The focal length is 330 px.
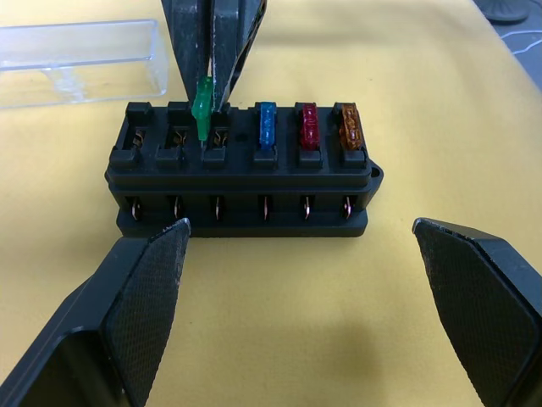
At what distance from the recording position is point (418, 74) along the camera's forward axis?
0.626 feet

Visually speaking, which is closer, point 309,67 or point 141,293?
point 141,293

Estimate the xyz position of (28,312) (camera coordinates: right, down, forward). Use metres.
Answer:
(-0.082, 0.038, 0.111)

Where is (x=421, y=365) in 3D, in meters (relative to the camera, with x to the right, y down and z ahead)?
(0.046, 0.051, 0.101)

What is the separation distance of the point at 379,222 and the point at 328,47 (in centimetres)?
12.6

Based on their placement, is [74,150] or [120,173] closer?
[120,173]

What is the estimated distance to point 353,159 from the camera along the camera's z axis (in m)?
0.112

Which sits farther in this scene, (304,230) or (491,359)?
(304,230)

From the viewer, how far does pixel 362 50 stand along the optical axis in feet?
0.667

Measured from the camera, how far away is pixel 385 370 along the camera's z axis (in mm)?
101

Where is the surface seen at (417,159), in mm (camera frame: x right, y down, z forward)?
(67, -19, 152)

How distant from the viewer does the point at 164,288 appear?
0.256 ft

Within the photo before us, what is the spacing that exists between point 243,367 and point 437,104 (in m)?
0.159

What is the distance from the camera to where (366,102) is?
175mm

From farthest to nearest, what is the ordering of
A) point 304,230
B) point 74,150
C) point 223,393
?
point 74,150 → point 304,230 → point 223,393

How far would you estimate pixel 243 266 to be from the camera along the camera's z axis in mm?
122

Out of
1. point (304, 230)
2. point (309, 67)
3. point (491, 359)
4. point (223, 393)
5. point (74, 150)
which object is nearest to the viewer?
point (491, 359)

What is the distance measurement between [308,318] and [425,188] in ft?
0.251

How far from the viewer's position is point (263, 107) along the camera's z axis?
0.396ft

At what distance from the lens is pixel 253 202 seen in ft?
0.398

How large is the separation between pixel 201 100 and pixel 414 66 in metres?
0.147

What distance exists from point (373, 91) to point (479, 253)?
0.430ft
